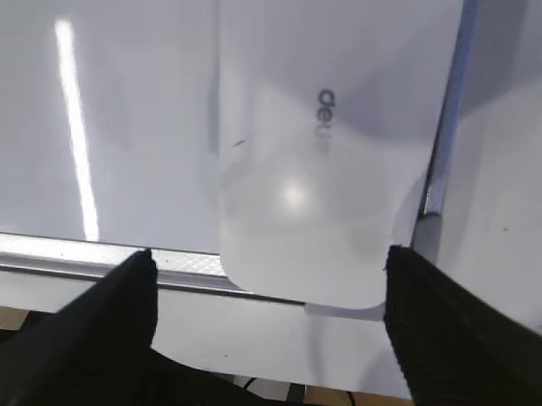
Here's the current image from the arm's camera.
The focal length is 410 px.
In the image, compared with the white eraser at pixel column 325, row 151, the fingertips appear lower.
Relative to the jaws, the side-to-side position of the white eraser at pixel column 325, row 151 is 1.7 cm to the right.
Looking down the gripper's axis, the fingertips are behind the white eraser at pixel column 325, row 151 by 1.5 cm.
